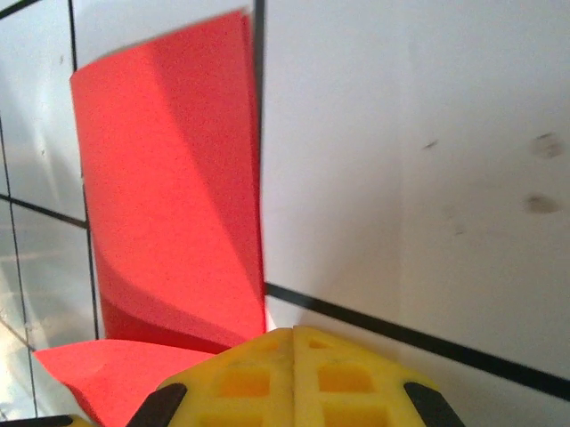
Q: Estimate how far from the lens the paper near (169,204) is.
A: Around 12 centimeters.
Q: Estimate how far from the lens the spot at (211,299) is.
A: Around 11 centimeters.
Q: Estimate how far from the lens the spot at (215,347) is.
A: Around 12 centimeters.
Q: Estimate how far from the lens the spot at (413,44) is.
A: Around 7 centimeters.
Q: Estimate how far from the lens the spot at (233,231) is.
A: Around 10 centimeters.
